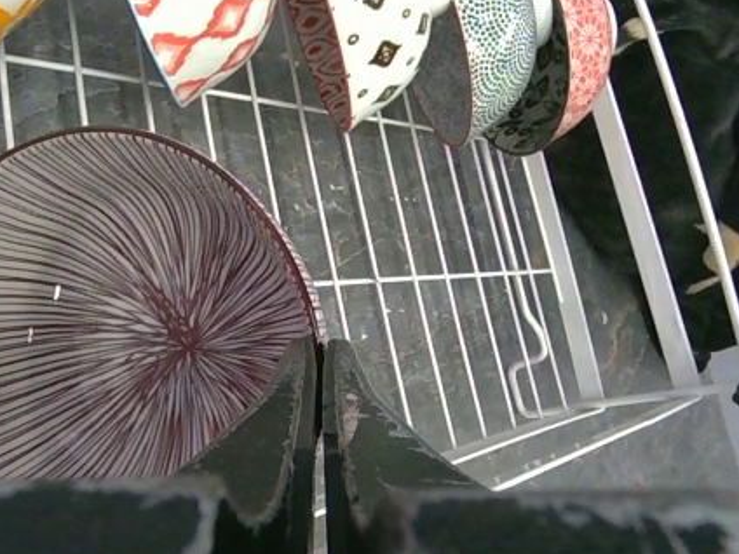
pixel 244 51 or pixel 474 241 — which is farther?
pixel 474 241

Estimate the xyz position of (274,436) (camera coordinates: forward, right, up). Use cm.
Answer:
(9.2, -1.3, -2.2)

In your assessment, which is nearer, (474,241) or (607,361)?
(474,241)

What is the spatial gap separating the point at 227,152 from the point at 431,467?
10.77 inches

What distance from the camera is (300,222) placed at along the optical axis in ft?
1.16

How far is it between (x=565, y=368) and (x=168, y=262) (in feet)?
1.22

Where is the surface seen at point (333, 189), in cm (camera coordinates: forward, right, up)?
(37.7, -2.0, 4.9)

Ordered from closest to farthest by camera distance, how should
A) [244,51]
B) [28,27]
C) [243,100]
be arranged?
1. [244,51]
2. [28,27]
3. [243,100]

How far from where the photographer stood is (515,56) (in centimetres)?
29.8

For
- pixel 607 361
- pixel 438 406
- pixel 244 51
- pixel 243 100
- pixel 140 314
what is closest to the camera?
pixel 140 314

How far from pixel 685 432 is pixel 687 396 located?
0.27 metres

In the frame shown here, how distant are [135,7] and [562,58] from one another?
0.21 meters

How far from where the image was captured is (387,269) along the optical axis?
39.0cm

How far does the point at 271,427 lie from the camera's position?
0.311 feet

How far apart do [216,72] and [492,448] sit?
11.11 inches

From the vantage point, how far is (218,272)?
18.1cm

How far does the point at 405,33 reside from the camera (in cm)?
24.8

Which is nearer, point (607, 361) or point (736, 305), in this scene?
point (736, 305)

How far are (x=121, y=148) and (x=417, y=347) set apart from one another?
0.25 metres

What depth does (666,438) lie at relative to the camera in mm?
575

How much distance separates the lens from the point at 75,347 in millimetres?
187

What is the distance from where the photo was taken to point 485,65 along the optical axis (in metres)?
0.29

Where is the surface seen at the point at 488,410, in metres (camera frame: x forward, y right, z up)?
(0.420, 0.072, -0.081)
